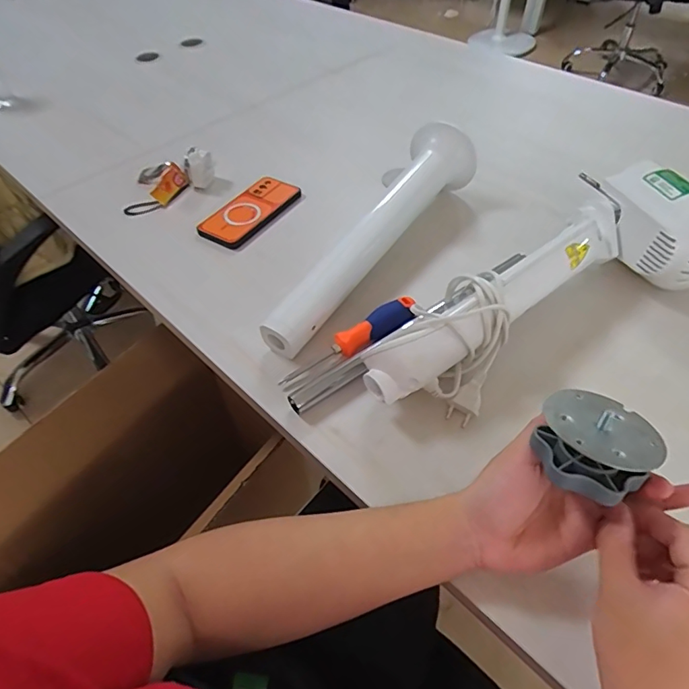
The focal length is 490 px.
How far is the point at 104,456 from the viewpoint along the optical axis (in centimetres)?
81.8

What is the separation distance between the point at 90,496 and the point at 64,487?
0.044m

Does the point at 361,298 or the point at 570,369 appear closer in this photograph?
the point at 570,369

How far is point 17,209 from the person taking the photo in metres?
0.998

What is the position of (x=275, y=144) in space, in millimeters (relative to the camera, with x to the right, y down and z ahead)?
(-169, -495, 1216)

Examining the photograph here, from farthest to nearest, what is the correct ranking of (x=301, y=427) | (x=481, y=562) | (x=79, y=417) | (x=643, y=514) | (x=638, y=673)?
1. (x=79, y=417)
2. (x=301, y=427)
3. (x=481, y=562)
4. (x=643, y=514)
5. (x=638, y=673)

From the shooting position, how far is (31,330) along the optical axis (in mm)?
1177

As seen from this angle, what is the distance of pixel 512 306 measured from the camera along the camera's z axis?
20.60 inches

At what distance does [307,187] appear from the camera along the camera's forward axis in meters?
1.356

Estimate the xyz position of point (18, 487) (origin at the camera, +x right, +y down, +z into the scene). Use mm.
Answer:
(-493, 216, 753)

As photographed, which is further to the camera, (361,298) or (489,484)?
(361,298)

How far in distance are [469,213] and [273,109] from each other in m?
0.656

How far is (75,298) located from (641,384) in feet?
3.804

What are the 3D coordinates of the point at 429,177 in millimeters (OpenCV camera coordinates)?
(121, -236, 692)

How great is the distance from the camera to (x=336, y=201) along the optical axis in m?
1.443

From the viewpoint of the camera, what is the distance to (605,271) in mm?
617

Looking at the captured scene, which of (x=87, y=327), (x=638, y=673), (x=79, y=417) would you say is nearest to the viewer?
(x=638, y=673)

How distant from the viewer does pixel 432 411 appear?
50.5cm

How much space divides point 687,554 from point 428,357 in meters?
0.240

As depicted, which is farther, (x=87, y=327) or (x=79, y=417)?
(x=87, y=327)

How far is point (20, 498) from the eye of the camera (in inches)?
29.80

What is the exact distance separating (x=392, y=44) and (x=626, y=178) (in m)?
0.787

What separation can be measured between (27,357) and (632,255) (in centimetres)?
156.3
